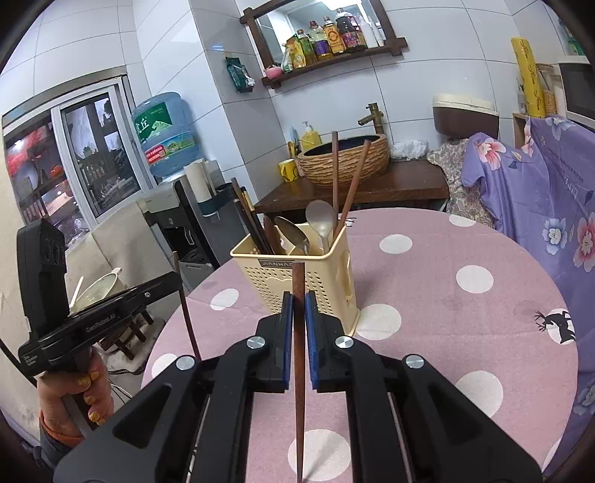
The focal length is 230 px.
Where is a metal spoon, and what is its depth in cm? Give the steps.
Pixel: (321, 215)
Opposite edges: (313, 230), (336, 218)
Size in the image = sqrt((336 - 313)^2 + (230 - 218)^2) = 26 px
Real size: about 3.1 cm
Depth = focal length * real size / size in the image = 230 * 3.1 / 26 = 27.4 cm
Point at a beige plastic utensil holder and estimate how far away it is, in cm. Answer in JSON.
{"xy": [329, 277], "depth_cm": 23.8}
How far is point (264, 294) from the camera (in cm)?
31.6
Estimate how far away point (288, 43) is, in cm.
81.9
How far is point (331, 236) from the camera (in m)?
0.270
